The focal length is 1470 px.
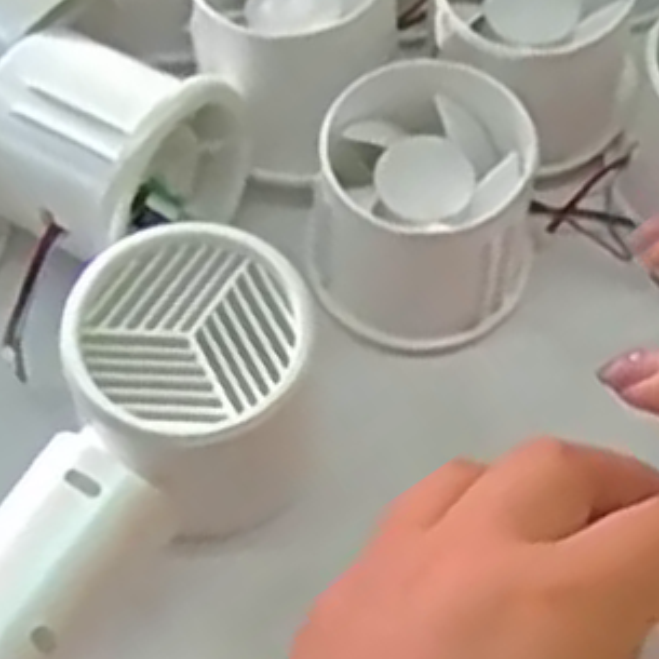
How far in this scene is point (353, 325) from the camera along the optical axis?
38.5 centimetres

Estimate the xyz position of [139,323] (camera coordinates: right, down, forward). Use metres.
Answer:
(-0.043, -0.001, 0.333)

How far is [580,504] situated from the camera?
30.2 centimetres

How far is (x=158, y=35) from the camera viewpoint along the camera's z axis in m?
0.405

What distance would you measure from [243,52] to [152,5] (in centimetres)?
4.3

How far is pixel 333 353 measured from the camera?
0.382 m

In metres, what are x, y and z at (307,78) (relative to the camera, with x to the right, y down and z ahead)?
(-0.005, -0.063, 0.376)

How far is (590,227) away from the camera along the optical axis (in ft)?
1.294

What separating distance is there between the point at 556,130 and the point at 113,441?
6.12 inches

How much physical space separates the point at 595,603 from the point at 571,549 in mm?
11

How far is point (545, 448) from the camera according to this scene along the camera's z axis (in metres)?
0.305

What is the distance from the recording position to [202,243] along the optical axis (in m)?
0.342

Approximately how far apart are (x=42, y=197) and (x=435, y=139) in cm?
9.8

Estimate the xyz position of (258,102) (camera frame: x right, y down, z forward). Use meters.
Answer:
(-0.018, -0.057, 0.380)

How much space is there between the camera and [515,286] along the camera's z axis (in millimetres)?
386

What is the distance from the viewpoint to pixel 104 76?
0.363 m
